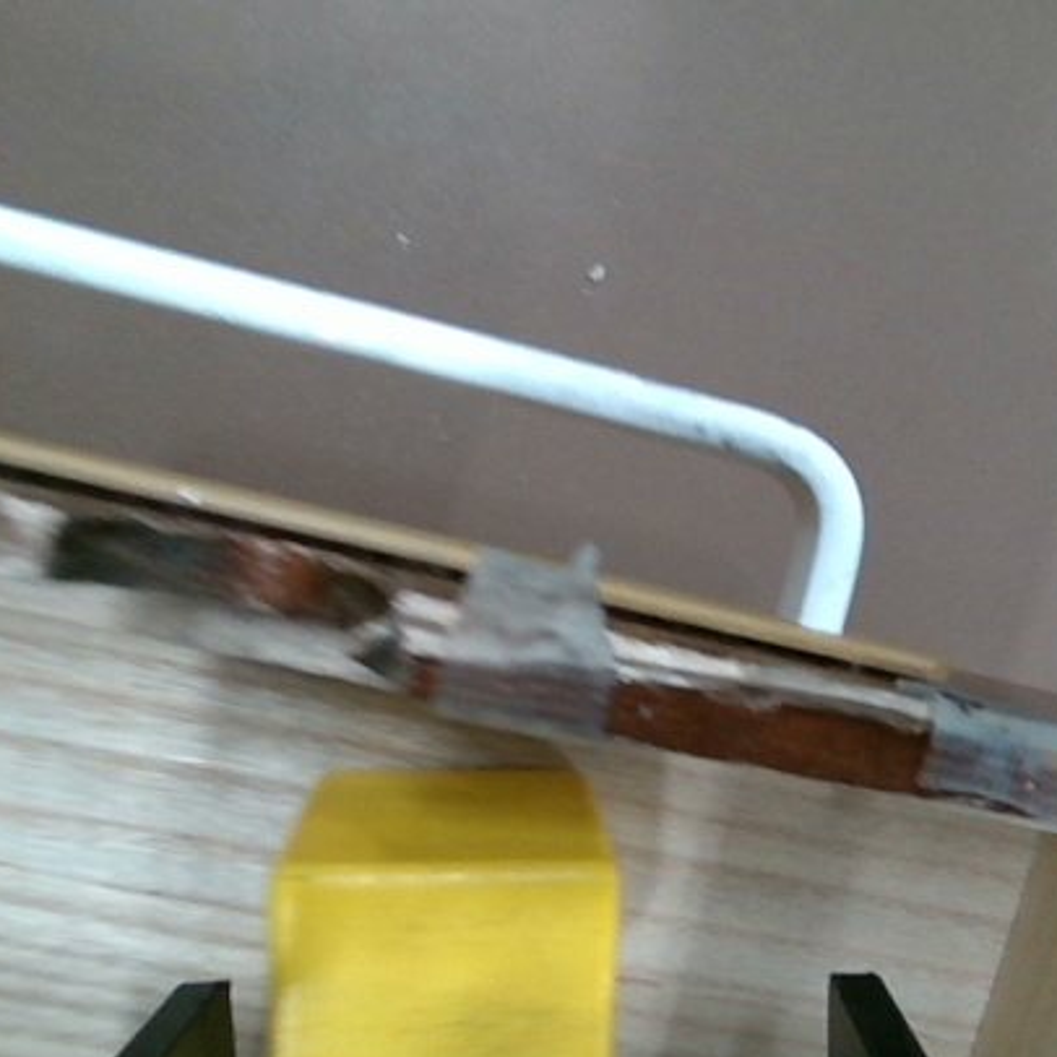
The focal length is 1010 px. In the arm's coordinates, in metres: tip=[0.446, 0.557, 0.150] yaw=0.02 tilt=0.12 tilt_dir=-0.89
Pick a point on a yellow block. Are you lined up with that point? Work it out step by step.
Yellow block: pixel (443, 972)
Spot straight below the gripper: (533, 995)
Error right in the picture ≈ -0.013 m
Error up in the picture ≈ 0.016 m
Picture right, in the arm's axes = (cos(yaw), sin(yaw)) = (cos(0.02), sin(0.02)) = (1.000, 0.020)
Picture up, in the arm's axes = (-sin(yaw), cos(yaw)) = (-0.020, 1.000)
Move = error right × picture right + error up × picture up = -0.013 × (1.000, 0.020) + 0.016 × (-0.020, 1.000) = (-0.013, 0.016) m
New position = tip + move = (0.446, 0.557) + (-0.013, 0.016) = (0.433, 0.573) m
Distance to move = √((-0.013)² + 0.016²) = 0.021 m
Lined up (within 0.02 m)? 0.021 ≥ 0.02, so no
